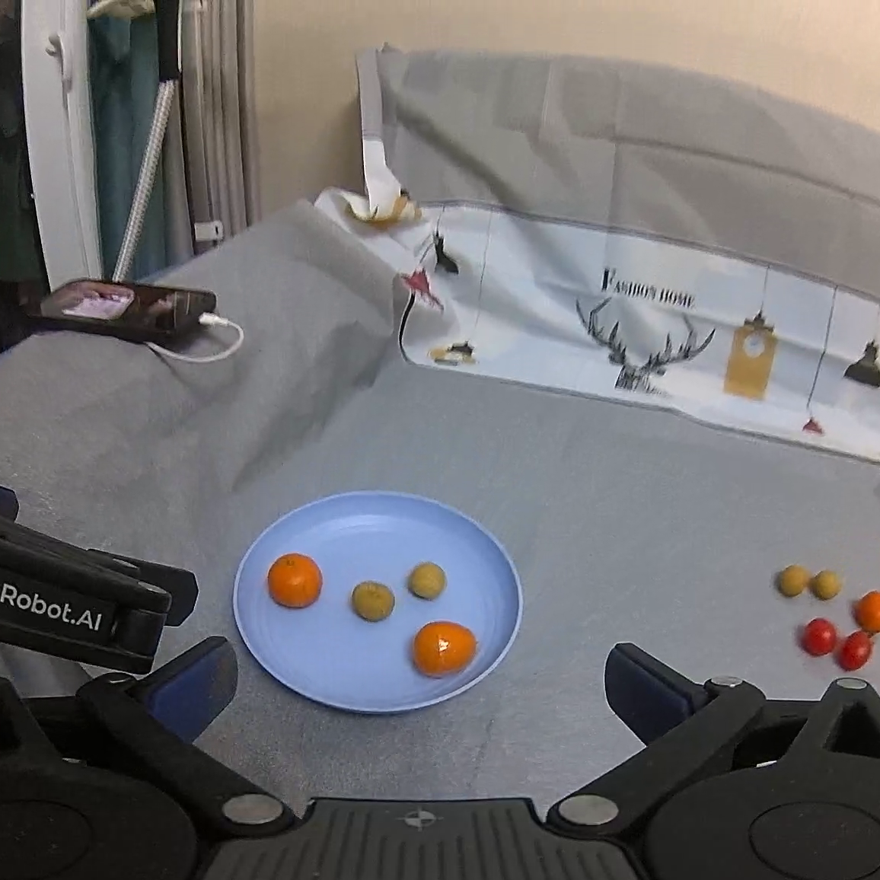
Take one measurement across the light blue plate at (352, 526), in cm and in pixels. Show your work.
Actual size: about 20.0 cm
Edge pixels: (231, 603), (522, 603)
Size in the image = 522 - 231 = 291 px
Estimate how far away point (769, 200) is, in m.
0.543
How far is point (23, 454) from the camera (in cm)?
29.7
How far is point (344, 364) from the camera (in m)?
0.566
